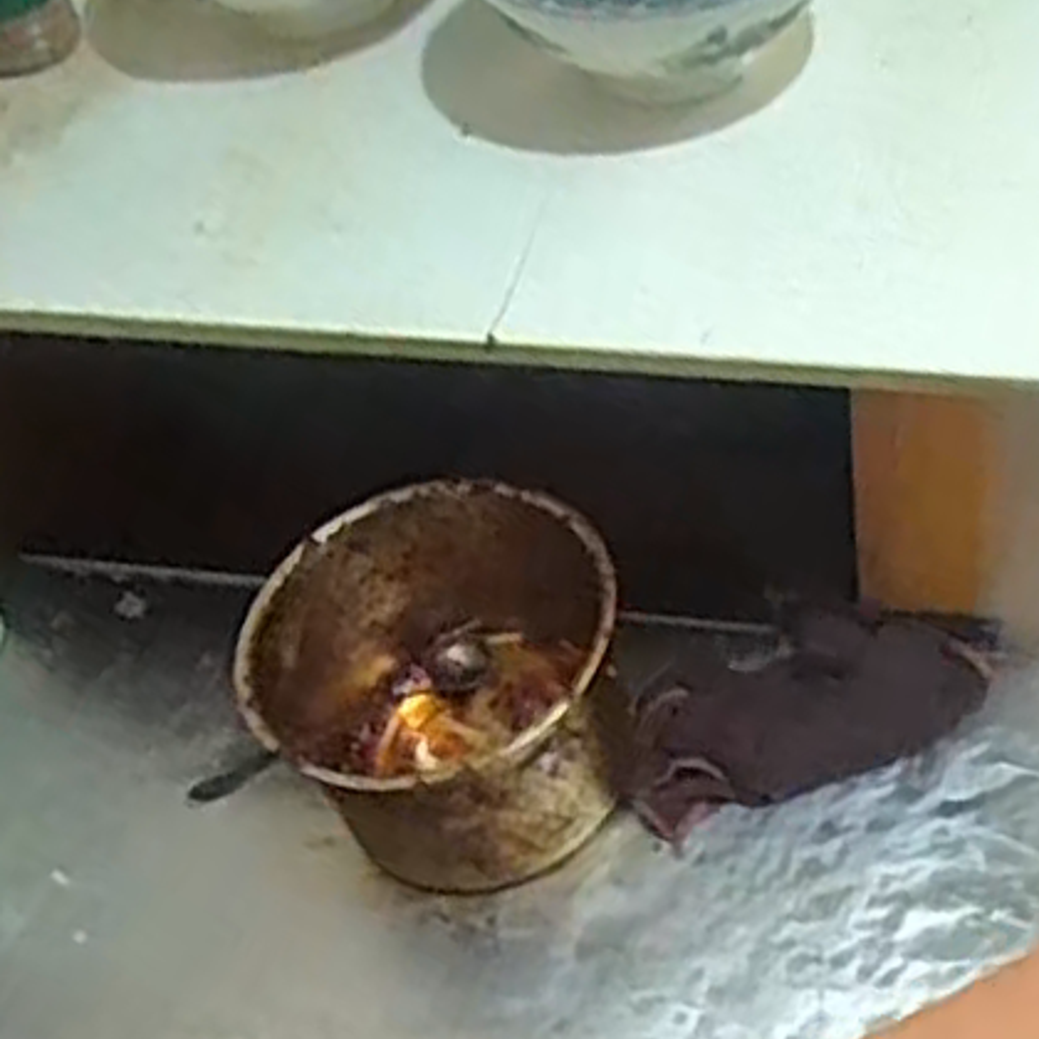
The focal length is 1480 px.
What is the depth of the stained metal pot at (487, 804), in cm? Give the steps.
Endpoints: (435, 479), (435, 894)
Actual size: about 20.6 cm
Size in the image = 894 - 479 = 415 px
Depth = focal length * actual size / size in the image = 1480 * 20.6 / 415 = 73.5 cm
